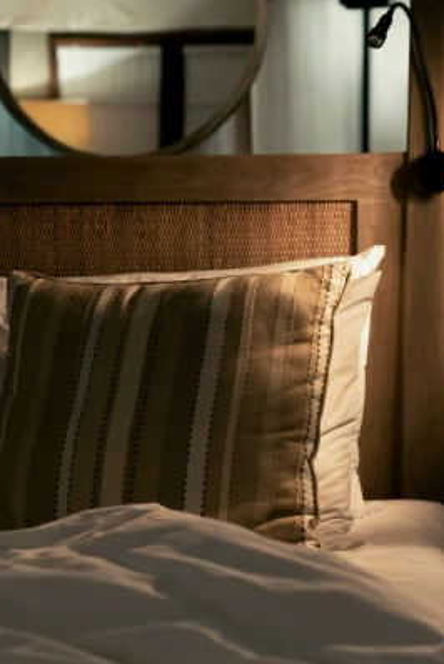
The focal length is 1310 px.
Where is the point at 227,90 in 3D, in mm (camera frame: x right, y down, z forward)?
(13, -560, 3056)

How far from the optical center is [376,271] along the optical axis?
208 centimetres

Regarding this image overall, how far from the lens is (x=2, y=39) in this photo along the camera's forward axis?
310 cm

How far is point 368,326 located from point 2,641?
1003 mm

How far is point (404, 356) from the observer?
7.31 ft

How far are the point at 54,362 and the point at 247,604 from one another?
2.21ft

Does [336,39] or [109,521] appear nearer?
[109,521]

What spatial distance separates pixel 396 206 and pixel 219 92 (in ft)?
3.03

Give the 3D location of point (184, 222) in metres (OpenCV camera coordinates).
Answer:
(-0.07, -0.19, 2.30)

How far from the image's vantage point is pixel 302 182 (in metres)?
2.27

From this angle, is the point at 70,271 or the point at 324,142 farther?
the point at 324,142

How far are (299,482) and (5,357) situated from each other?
52 cm

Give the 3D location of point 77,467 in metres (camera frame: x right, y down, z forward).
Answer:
(-0.19, 0.18, 1.74)

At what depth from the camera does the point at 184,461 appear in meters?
1.72

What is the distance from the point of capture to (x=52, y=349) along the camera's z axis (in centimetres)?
185

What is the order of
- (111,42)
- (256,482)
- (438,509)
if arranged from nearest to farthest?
(256,482), (438,509), (111,42)

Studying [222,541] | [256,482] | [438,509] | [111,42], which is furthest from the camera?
[111,42]

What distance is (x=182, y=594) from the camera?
50.8 inches

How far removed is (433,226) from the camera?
7.31 feet

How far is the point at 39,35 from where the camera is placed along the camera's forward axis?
3077 millimetres

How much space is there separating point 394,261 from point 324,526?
620mm

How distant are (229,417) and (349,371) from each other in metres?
0.28

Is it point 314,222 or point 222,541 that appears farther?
point 314,222
